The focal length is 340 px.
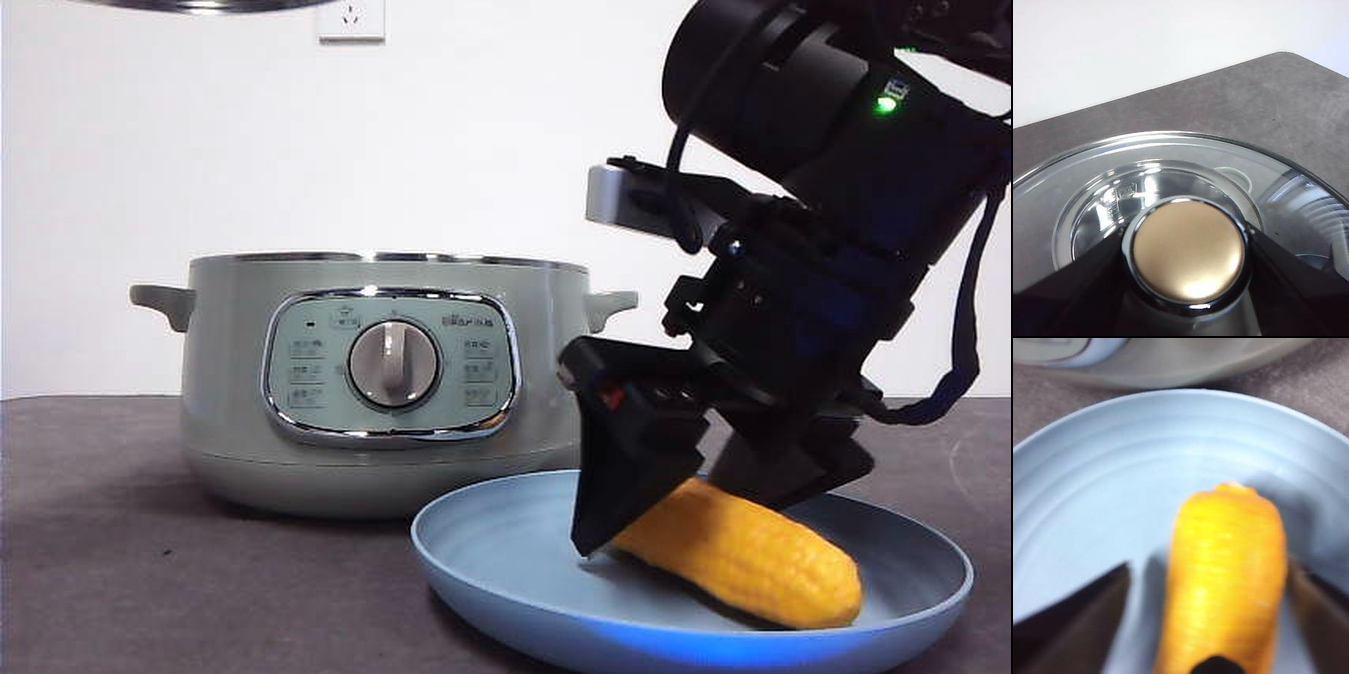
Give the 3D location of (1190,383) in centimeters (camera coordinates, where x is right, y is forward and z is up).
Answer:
(0.4, 13.8, 5.0)

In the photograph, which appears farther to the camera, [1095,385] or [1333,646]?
[1095,385]

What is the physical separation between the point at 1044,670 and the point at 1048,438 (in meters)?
0.097

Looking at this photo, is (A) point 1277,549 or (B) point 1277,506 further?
(B) point 1277,506

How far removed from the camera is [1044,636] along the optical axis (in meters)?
0.077

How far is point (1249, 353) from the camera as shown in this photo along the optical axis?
0.404ft

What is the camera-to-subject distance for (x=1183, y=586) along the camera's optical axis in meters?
0.104

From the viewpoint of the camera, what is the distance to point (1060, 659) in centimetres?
7.8

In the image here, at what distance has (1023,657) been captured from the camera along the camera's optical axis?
6.5 cm

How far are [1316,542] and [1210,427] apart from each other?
0.063m

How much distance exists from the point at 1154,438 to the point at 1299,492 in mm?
64

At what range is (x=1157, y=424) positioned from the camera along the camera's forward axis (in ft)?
0.466

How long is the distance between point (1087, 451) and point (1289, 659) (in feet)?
0.379

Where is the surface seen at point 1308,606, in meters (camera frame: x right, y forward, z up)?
(0.040, 0.103, -0.031)

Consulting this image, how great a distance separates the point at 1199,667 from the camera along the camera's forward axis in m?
0.091

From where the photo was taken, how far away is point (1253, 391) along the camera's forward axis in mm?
155

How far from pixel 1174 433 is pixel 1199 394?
0.020 m

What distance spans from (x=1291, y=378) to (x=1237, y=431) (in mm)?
44

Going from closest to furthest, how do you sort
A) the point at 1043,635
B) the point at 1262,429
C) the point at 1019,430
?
the point at 1043,635
the point at 1262,429
the point at 1019,430

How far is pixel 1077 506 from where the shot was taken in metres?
0.151

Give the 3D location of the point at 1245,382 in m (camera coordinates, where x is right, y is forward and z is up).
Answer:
(0.030, 0.157, 0.058)

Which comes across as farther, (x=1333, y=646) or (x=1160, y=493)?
(x=1160, y=493)

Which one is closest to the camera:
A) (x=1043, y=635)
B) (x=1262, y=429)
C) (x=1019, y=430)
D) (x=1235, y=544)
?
(x=1043, y=635)
